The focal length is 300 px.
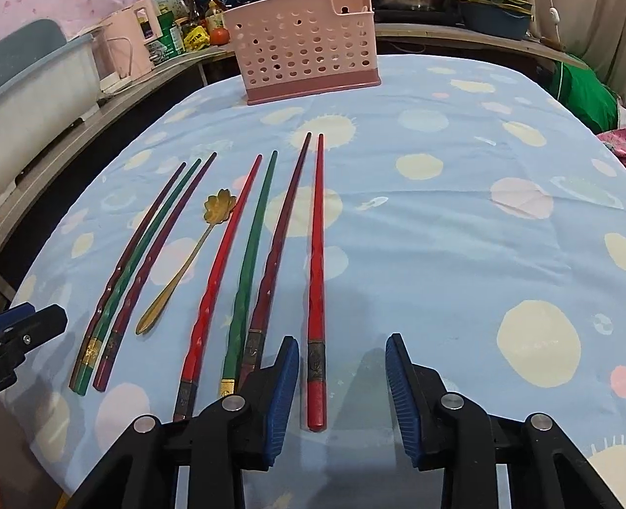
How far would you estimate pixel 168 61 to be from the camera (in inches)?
28.51

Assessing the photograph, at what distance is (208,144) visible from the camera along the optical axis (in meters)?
0.32

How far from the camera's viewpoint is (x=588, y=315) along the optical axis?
10.8 cm

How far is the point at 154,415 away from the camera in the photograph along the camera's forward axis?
0.409ft

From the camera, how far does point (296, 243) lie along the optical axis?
0.18m

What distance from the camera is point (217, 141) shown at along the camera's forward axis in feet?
1.03

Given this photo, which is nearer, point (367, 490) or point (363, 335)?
point (367, 490)

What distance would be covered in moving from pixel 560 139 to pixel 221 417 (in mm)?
351

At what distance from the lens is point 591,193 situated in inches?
6.36

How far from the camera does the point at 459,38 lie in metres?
0.56

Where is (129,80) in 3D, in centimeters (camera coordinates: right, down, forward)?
(-47.5, -44.0, 57.0)

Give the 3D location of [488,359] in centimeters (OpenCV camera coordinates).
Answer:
(7.6, 4.6, 11.2)

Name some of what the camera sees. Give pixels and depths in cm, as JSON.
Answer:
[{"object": "bright red chopstick", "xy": [315, 260], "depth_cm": 16.8}, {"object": "basket", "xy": [306, 54], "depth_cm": 32.8}]

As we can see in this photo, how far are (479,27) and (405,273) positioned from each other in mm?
924

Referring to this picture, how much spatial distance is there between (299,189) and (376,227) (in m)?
0.07

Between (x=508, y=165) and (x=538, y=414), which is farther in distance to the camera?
(x=508, y=165)

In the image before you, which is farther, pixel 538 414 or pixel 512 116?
pixel 512 116

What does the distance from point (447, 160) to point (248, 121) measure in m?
0.24
